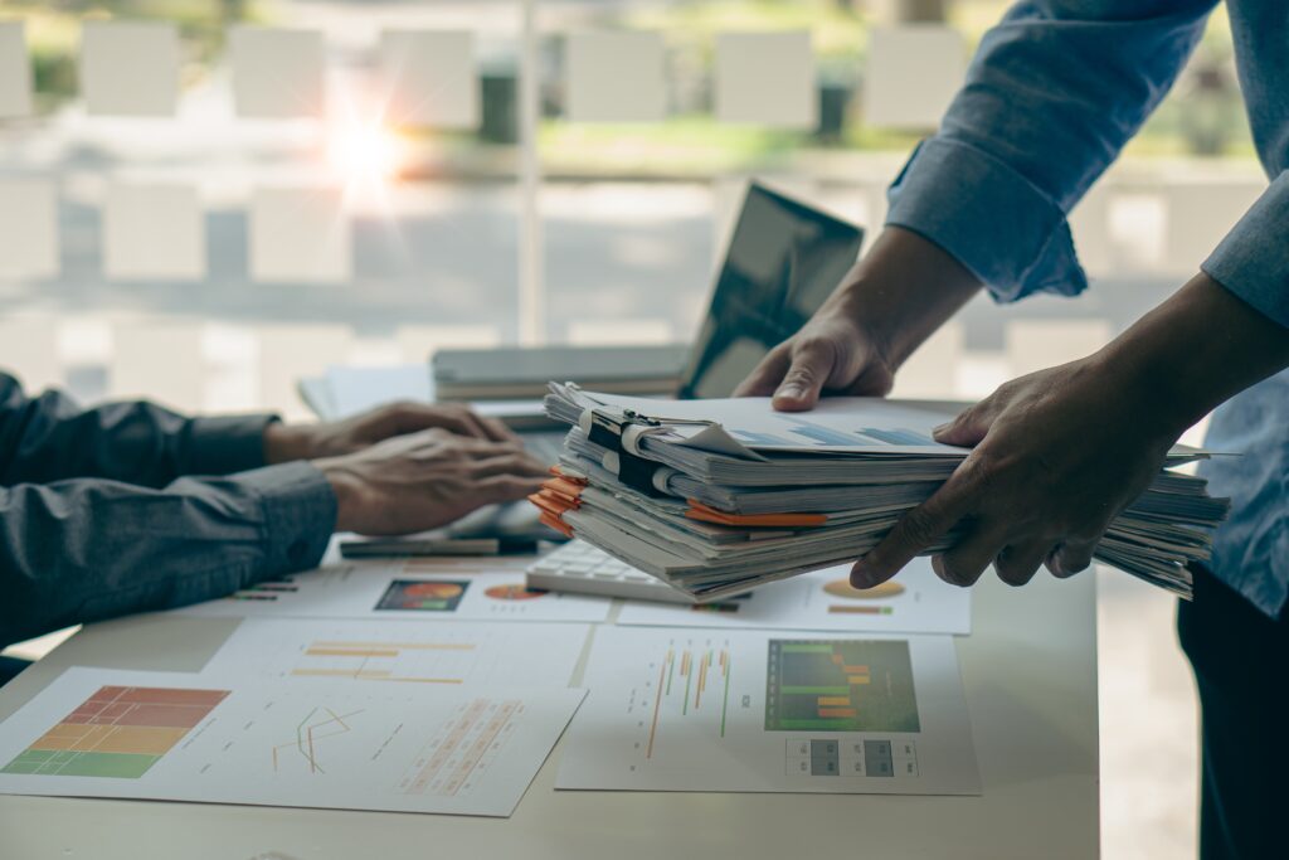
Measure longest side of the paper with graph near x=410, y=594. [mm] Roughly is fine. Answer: Around 237 mm.
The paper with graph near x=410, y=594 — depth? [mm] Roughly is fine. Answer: Around 1154 mm.
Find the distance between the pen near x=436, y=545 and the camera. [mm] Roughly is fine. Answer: Around 1225 mm.
